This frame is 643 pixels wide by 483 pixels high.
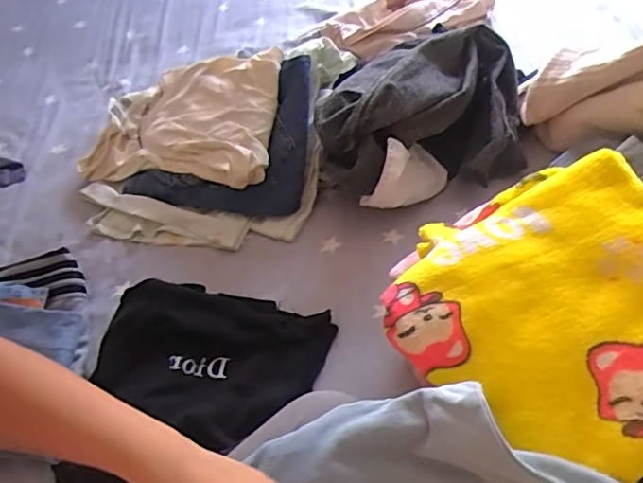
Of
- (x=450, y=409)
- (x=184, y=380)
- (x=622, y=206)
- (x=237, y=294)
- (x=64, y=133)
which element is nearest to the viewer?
(x=450, y=409)

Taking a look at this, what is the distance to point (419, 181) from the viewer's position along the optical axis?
0.841m

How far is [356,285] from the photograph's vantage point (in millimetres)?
775

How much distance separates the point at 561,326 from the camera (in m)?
0.509

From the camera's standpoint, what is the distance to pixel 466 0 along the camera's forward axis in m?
1.134

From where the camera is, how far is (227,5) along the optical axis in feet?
3.976

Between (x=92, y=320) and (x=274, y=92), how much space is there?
420mm

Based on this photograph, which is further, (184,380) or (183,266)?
(183,266)

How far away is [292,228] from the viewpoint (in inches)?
33.15

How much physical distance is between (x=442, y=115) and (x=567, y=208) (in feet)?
0.942

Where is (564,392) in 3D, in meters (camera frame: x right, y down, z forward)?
(0.208, 0.129, 0.483)

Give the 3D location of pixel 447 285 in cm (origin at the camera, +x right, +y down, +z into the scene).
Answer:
(12.5, 4.3, 55.8)

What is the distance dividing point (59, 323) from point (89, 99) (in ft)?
1.778

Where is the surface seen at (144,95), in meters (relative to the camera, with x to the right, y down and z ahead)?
(-0.314, -0.259, 0.997)

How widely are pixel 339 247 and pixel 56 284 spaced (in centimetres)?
39.4

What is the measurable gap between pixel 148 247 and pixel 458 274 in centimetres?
48.3

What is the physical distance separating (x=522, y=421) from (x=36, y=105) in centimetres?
104.1

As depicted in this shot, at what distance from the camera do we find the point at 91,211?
88.7 cm

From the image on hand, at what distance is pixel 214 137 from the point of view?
831 millimetres

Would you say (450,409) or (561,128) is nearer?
(450,409)

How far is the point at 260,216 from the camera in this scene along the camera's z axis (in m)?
0.846

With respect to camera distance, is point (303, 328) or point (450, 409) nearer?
point (450, 409)

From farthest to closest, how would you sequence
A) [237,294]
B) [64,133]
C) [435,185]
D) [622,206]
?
[64,133] > [435,185] > [237,294] > [622,206]
